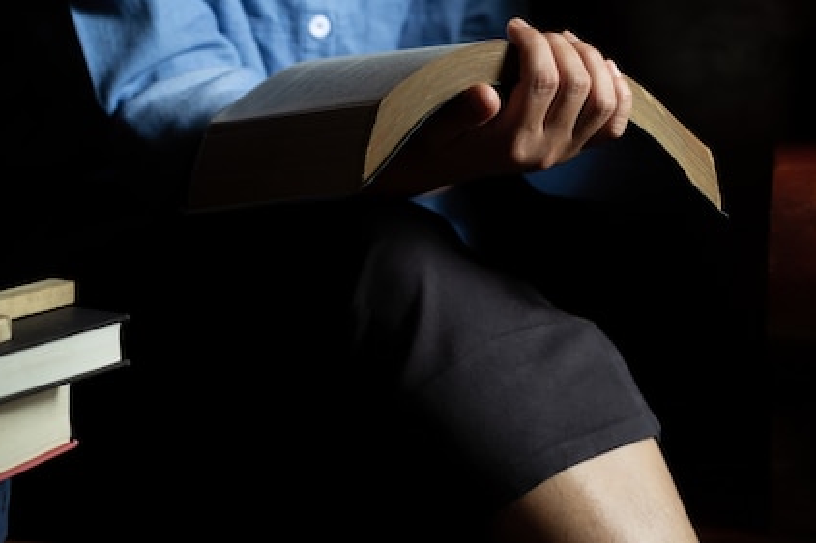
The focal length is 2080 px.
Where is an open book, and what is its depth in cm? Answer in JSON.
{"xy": [372, 124], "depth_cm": 125.8}
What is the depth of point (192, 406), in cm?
151.2
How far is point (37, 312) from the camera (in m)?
1.304
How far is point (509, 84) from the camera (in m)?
1.405
